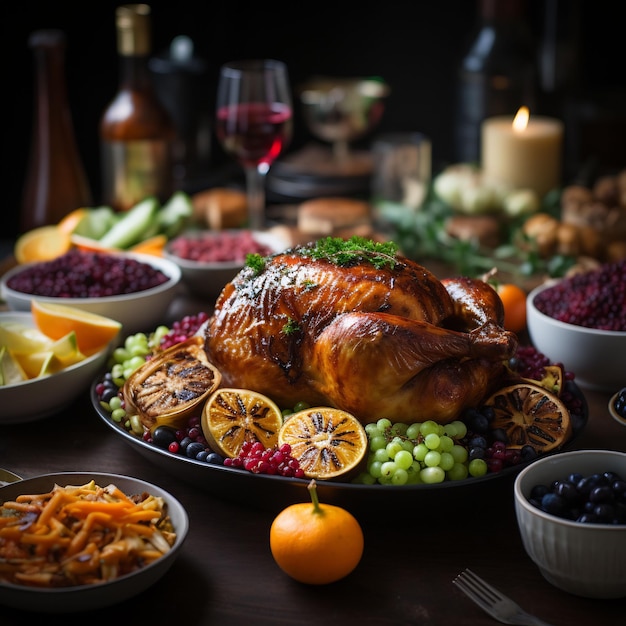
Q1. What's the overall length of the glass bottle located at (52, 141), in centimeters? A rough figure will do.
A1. 25cm

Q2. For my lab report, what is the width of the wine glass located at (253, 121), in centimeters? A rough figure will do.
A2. 9cm

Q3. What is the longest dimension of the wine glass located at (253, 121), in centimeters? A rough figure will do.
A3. 21cm

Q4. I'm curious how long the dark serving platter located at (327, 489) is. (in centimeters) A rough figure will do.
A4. 39cm

